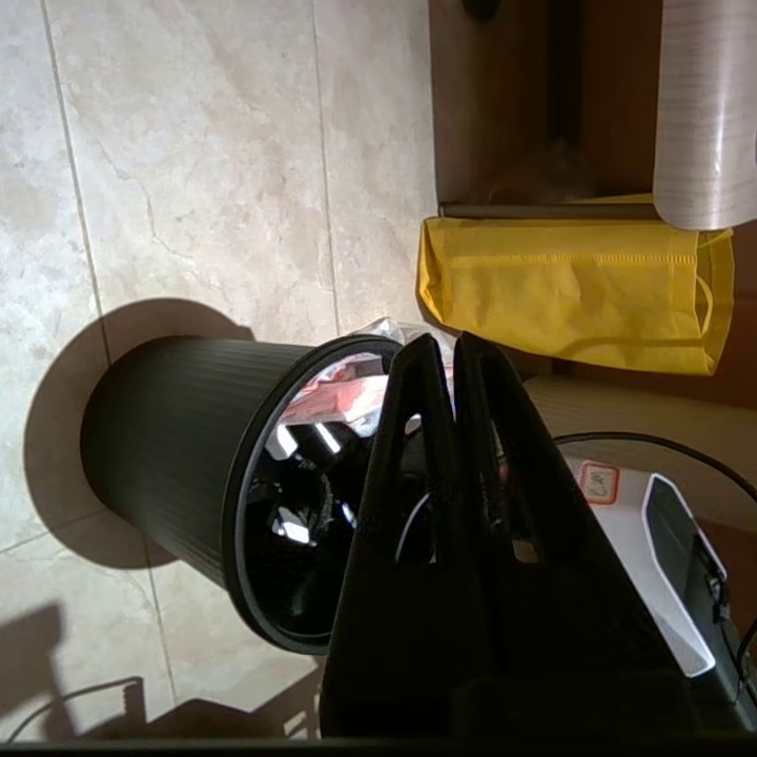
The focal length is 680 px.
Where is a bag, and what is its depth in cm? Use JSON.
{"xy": [602, 292], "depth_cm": 80.6}
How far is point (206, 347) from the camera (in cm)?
62.0
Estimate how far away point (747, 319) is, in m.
1.06
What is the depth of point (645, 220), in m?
0.75
